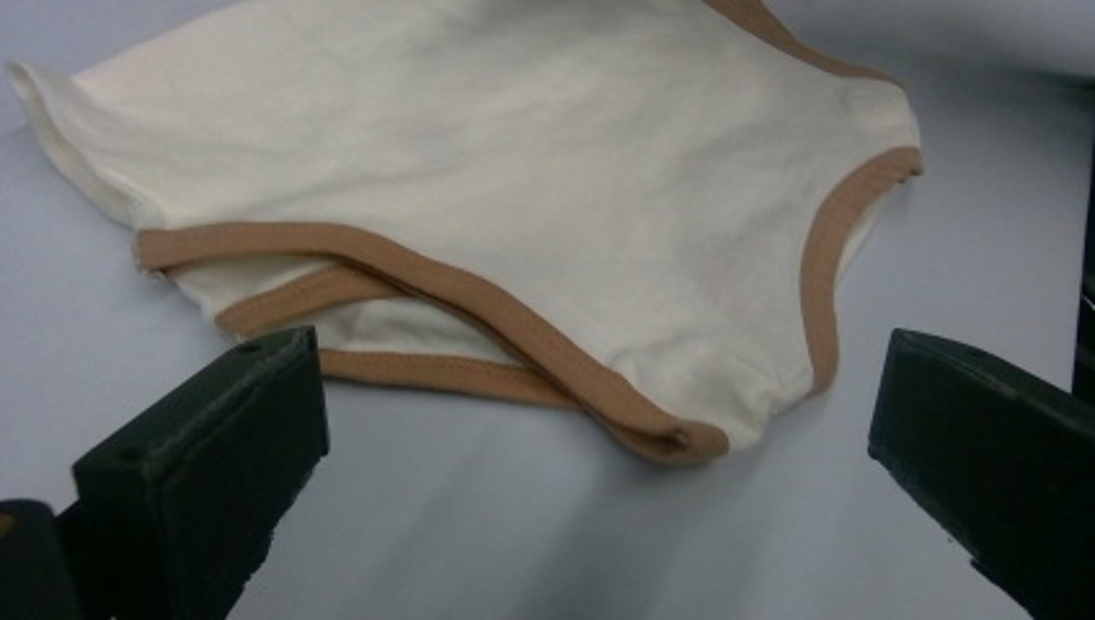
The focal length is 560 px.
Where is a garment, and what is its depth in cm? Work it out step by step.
Pixel: (597, 169)
Edge pixels: (162, 37), (836, 277)
Span in the image = √((836 − 162)² + (277 − 37)²) = 715 px
Real span ≈ 25.5 cm
Depth = focal length × real span / span in the image = 560 × 25.5 / 715 = 20.0 cm
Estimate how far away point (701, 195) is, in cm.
20.1
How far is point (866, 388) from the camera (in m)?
0.168
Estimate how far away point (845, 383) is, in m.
0.168
